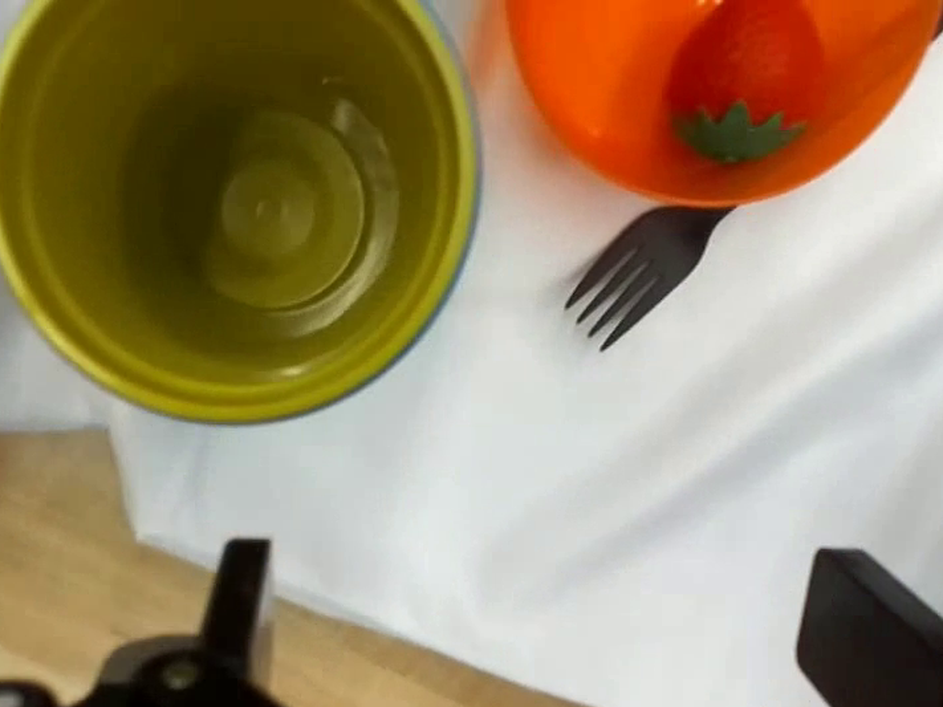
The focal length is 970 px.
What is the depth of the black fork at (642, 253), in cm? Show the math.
True span ≈ 2.6 cm
Endpoints: (622, 233), (677, 288)
Apparent span = √((677 - 622)² + (288 - 233)²) = 78 px
Distance = focal length · true span / apparent span = 970 · 2.6 / 78 = 32.3 cm
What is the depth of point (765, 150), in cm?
28.2
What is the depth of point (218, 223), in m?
0.293
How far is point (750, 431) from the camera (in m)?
0.333
